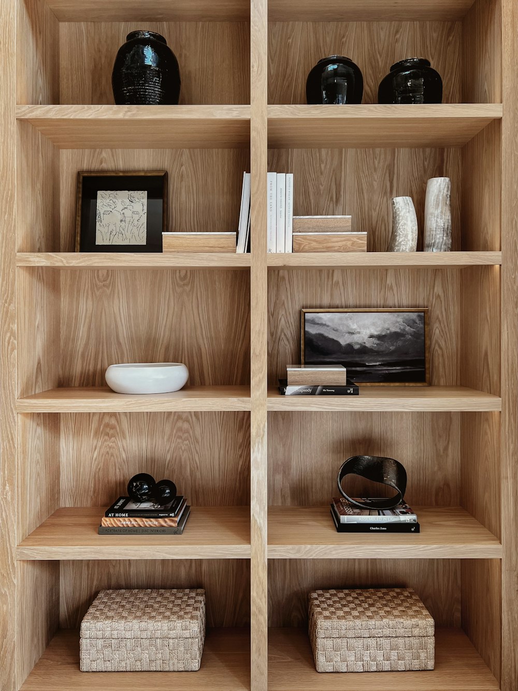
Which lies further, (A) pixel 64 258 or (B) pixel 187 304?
(B) pixel 187 304

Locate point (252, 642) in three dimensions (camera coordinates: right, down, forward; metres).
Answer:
(-0.02, 0.86, 1.56)

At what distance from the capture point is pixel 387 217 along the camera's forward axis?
1917mm

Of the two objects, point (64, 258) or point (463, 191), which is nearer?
point (64, 258)

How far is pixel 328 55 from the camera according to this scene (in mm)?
1903

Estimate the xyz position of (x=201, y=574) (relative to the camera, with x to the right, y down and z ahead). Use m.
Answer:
(-0.21, 0.81, 1.92)

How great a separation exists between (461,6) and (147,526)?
1.97 m

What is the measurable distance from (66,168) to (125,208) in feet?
0.90

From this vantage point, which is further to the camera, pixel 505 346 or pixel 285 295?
pixel 285 295

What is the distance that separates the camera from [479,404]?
5.19 ft

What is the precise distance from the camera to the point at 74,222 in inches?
75.3

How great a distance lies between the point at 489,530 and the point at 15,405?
1.49 meters

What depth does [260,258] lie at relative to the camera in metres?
1.57

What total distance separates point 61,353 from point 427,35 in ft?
5.62

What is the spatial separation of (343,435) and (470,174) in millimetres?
1000

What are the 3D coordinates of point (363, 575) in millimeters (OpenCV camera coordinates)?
(373, 817, 1916)

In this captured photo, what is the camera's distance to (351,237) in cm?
164

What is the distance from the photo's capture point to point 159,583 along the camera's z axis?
75.5 inches

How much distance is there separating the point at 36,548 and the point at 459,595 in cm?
144

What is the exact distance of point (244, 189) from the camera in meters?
1.67

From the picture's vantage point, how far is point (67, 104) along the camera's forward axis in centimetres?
192
